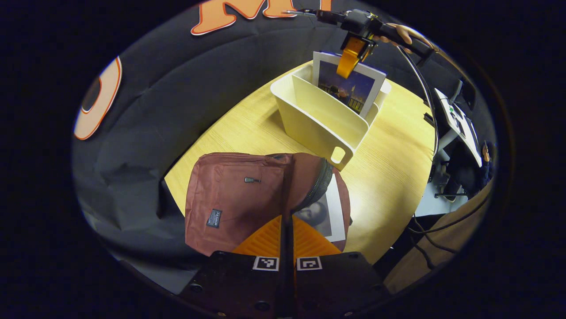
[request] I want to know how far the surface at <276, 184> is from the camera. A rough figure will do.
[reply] Somewhere near 29 cm.
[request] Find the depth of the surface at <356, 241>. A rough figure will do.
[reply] The surface at <356, 241> sits about 28 cm away.
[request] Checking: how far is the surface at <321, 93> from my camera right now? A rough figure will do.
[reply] About 30 cm.
